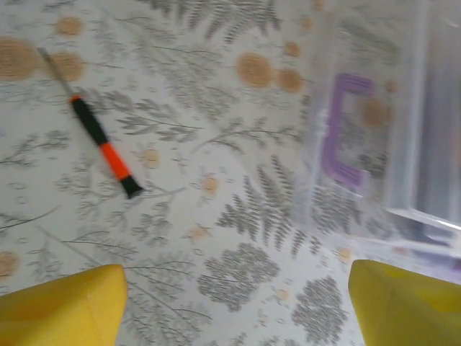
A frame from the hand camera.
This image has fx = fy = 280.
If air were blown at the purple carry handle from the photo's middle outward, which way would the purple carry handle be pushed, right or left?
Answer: Right
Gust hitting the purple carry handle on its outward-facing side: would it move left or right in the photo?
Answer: Left
